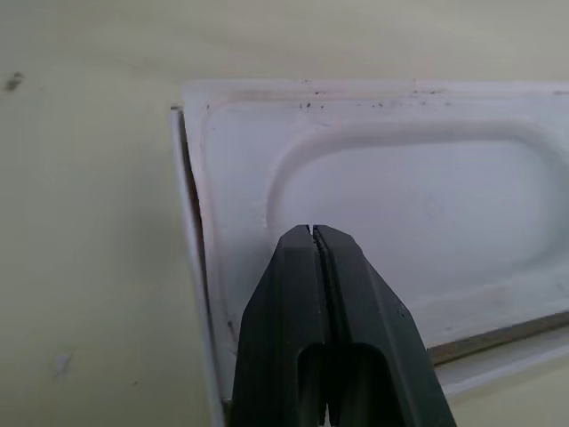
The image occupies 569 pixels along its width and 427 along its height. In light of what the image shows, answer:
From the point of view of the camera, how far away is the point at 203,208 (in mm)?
100

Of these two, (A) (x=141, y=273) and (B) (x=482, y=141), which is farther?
(B) (x=482, y=141)

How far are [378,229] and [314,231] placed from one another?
36mm

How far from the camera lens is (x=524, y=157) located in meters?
0.143

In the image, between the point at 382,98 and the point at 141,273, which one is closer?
the point at 141,273

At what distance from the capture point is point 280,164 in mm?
114

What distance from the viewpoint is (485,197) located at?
5.15 inches

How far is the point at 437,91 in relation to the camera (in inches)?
5.72

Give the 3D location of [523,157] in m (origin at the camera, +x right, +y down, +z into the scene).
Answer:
(0.100, -0.023, 0.143)

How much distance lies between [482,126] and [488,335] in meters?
0.086

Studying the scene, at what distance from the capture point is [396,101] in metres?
0.133

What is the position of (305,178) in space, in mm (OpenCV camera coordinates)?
(9, -12, 118)

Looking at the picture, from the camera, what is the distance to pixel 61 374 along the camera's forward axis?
0.309ft

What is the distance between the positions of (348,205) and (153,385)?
0.079 metres

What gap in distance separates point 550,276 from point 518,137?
6.0 centimetres

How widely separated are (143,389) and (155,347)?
0.011 meters

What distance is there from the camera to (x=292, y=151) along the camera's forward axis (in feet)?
0.382

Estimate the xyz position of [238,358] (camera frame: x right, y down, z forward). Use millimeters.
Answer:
(-7, 25, 60)

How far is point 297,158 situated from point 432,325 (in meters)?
0.066

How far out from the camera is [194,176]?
0.103m

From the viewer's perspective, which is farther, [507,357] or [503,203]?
[503,203]
